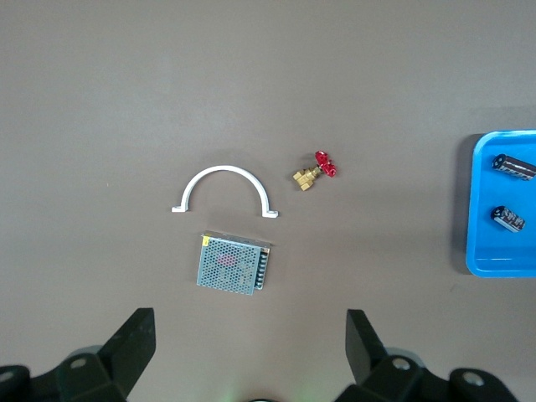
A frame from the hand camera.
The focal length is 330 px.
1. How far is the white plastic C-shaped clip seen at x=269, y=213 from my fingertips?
Approximately 439 millimetres.
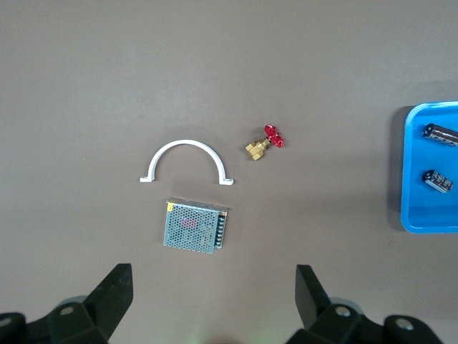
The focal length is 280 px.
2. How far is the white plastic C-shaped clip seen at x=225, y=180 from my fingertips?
Approximately 421 millimetres.
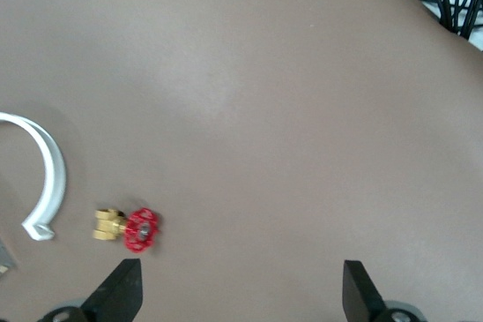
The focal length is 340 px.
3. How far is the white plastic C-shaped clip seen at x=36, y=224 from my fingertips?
Approximately 369 millimetres.
